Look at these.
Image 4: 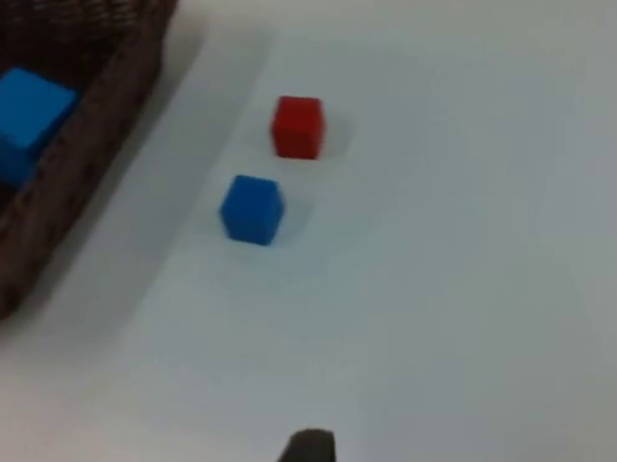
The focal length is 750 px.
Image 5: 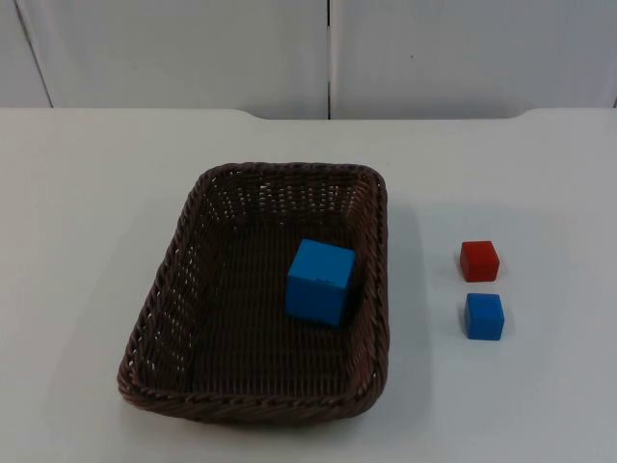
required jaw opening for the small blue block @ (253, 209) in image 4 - 39 millimetres
